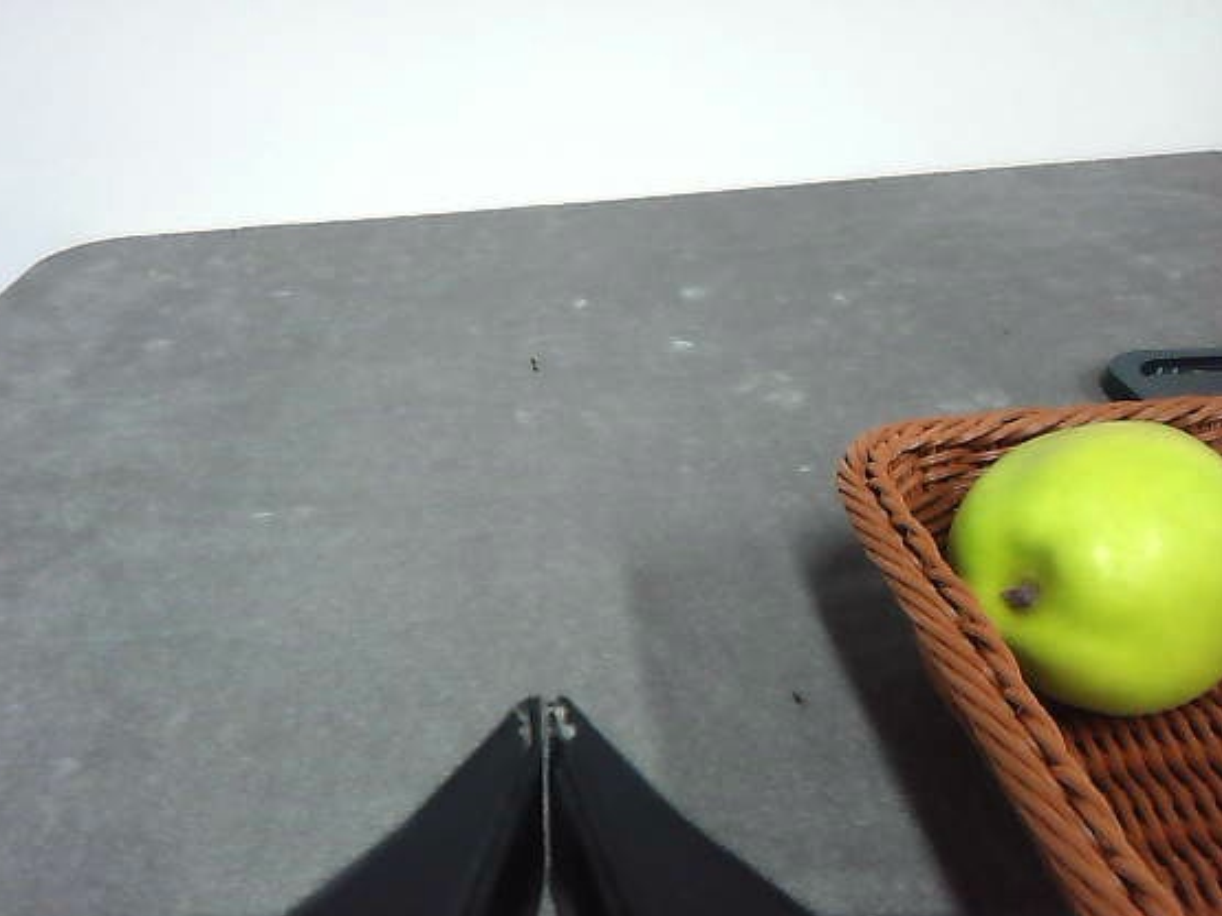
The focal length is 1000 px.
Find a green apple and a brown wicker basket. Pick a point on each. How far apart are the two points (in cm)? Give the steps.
Green apple: at (1104, 562), depth ≈ 22.7 cm
Brown wicker basket: at (967, 661), depth ≈ 21.2 cm
Offset in the image plane ≈ 4.2 cm
Depth offset = 22.7 - 21.2 = 1.5 cm
Total distance = √(offset in the image plane² + depth offset²) = √(4.2² + 1.5²) = 4.5 cm
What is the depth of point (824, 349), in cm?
49.6
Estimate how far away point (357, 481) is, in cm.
41.9
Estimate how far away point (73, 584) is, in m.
0.368
